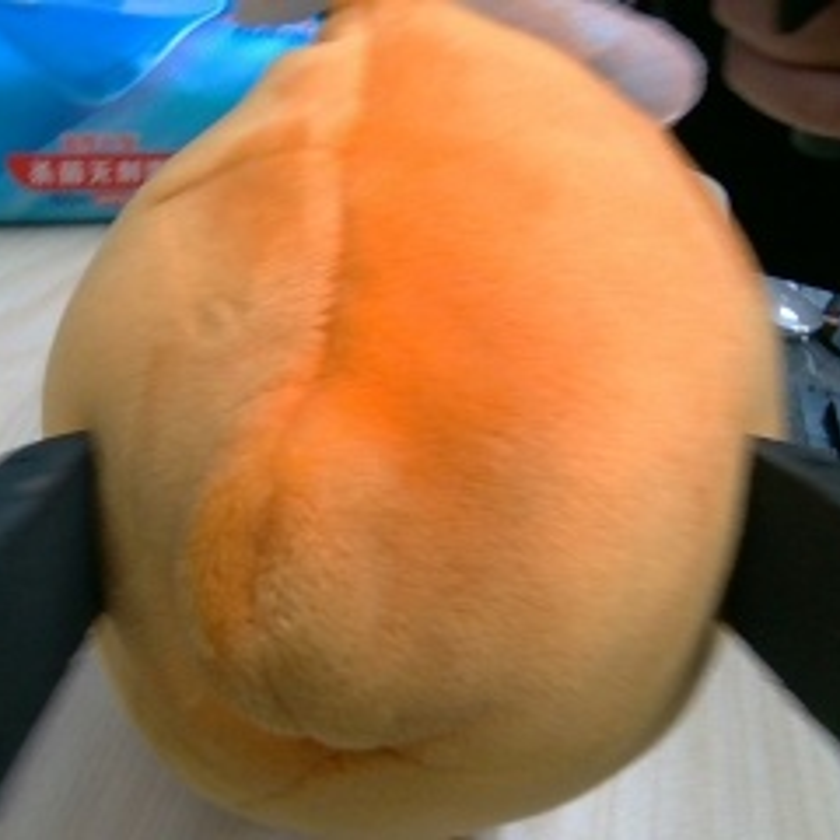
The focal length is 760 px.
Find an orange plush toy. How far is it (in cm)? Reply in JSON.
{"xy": [404, 404], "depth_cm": 7.0}
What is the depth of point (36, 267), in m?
0.26
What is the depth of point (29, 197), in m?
0.26
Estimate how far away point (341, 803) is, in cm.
7.8
